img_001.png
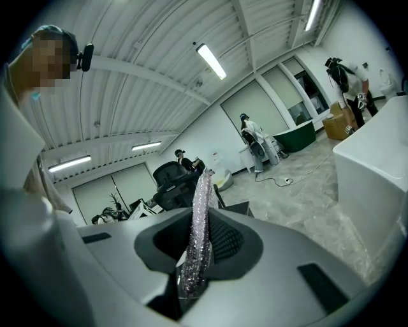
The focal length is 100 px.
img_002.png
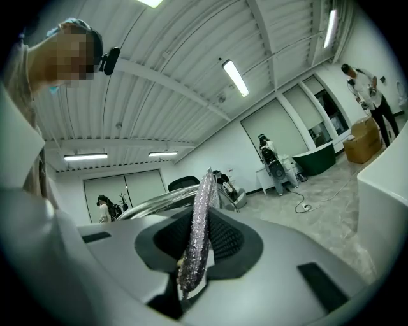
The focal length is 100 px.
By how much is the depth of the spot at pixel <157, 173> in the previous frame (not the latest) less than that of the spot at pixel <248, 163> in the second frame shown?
2.39 m
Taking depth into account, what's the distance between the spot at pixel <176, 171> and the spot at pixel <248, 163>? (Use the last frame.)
Approx. 3.77 m
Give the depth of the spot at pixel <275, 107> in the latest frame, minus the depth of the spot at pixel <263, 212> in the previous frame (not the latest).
1.41 m
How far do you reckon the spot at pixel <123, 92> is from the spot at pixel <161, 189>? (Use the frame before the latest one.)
Approx. 2.00 m
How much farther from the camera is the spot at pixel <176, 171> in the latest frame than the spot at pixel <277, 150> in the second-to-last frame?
2.78 m
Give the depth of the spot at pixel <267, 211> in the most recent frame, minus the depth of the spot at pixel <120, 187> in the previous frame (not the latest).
-1.70 m
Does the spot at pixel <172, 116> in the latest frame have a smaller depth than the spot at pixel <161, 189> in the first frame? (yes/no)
No
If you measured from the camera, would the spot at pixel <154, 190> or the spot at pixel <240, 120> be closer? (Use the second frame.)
The spot at pixel <240, 120>
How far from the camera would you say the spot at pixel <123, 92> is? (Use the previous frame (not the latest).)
Approx. 1.29 m
